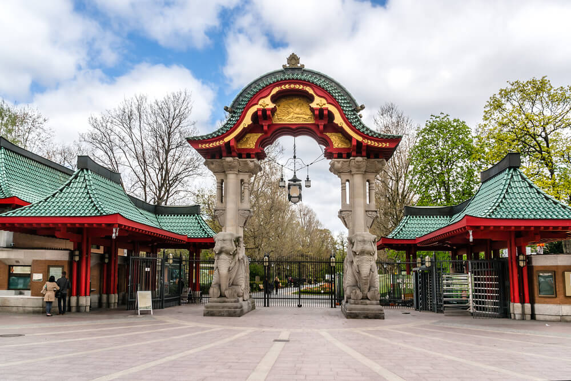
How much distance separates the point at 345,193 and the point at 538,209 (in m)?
6.68

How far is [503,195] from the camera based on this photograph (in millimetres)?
16312

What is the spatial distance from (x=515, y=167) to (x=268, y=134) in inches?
381

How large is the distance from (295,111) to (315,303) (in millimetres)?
12275

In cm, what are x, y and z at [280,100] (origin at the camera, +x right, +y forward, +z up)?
(-19, 1792, 356)

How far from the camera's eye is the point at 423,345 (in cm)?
1020

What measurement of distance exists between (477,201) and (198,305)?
13921 mm

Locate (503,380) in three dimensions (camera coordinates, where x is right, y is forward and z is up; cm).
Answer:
(331, 684, -288)

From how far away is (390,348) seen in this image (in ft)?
32.2

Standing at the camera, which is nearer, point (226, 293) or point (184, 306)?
point (226, 293)

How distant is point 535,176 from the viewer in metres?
26.5

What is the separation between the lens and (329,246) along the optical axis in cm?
6450

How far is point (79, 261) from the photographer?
17094mm

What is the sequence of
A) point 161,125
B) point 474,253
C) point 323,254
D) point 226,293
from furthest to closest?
point 323,254 > point 161,125 > point 474,253 > point 226,293

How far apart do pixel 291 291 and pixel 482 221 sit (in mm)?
23150

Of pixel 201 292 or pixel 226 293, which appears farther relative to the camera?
pixel 201 292

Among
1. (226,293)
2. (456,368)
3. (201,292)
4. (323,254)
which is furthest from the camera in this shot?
(323,254)

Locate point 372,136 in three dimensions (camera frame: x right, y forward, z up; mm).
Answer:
(3251, 16828, 2025)

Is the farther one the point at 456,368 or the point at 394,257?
the point at 394,257

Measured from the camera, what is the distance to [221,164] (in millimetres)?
17828

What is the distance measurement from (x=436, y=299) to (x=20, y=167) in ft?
60.5

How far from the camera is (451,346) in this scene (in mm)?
10031

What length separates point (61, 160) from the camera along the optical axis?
39.3m
